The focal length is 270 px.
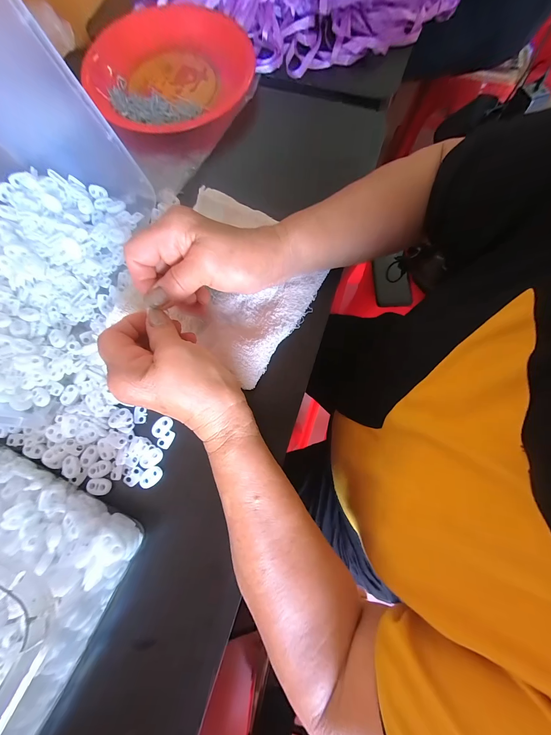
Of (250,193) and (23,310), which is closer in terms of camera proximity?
(23,310)

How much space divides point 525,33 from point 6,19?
133.5 centimetres

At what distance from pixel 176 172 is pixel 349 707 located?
0.539 metres

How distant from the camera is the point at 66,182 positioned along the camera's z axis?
32.5cm

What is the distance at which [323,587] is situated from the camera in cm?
20.0

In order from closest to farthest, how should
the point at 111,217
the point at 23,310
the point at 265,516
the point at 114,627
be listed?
the point at 265,516 < the point at 114,627 < the point at 23,310 < the point at 111,217

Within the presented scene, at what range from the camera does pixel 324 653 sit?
18.0 centimetres

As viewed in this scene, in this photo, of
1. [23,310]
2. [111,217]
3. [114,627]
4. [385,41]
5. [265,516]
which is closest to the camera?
[265,516]

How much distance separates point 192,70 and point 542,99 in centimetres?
72.3

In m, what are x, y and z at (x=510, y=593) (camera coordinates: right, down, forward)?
(0.115, 0.110, 0.126)

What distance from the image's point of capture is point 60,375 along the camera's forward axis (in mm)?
273

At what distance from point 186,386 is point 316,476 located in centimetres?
32.1

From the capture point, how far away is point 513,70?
32.60 inches

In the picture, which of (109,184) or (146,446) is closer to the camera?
(146,446)

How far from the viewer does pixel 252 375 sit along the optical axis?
27.2 centimetres

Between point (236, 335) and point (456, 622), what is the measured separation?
0.857ft

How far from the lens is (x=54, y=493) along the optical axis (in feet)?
0.761

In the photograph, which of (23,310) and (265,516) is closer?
(265,516)

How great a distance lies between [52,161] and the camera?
1.033ft

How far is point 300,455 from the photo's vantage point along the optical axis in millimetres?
490

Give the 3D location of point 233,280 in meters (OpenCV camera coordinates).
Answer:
(-0.033, -0.068, 0.214)

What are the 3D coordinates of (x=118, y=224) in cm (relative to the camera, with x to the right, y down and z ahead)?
(-17.9, -16.2, 31.3)

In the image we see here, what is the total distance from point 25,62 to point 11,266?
175mm
